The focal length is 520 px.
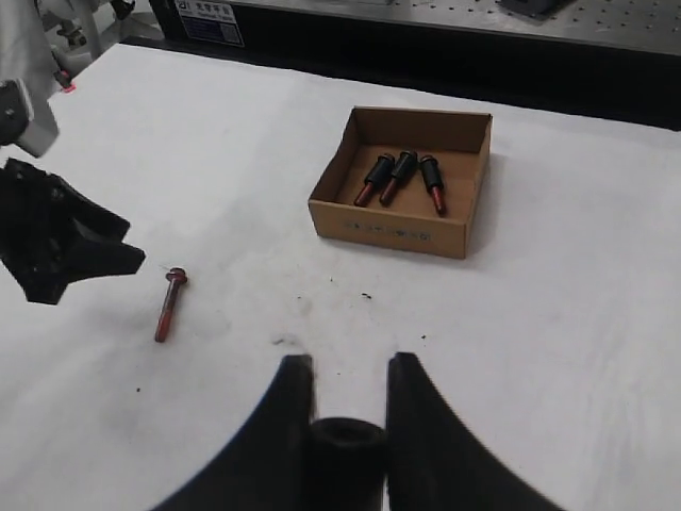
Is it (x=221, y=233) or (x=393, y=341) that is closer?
(x=393, y=341)

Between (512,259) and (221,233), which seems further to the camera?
(221,233)

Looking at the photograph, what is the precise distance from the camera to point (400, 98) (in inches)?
25.57

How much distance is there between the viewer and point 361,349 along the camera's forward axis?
44.2 cm

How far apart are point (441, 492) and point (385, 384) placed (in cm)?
3.1

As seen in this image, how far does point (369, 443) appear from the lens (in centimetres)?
10.1

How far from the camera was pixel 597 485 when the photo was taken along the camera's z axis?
0.35 metres

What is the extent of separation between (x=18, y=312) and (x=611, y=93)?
0.68 meters

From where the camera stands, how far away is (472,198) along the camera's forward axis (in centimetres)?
47.6

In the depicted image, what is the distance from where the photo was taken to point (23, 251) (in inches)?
14.26

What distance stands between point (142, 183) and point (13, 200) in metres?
0.28

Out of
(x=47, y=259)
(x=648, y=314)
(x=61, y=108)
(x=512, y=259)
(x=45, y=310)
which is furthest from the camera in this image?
(x=61, y=108)

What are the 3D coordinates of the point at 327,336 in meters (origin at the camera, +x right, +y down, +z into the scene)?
(-0.016, 0.094, 0.455)

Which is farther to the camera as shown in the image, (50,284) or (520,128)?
(520,128)

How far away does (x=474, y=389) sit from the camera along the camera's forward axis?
40.4 centimetres

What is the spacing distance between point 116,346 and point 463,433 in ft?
1.56

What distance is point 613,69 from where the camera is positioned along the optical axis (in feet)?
1.86

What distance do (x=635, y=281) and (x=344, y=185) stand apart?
29.2 cm

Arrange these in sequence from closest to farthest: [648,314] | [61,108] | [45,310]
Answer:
[648,314], [45,310], [61,108]

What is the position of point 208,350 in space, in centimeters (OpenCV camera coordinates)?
(-12.4, 10.8, 46.8)

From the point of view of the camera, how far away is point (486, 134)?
51.1 cm

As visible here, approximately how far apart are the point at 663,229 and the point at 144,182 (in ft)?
1.84

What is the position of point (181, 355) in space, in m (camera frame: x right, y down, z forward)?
(-0.149, 0.112, 0.469)
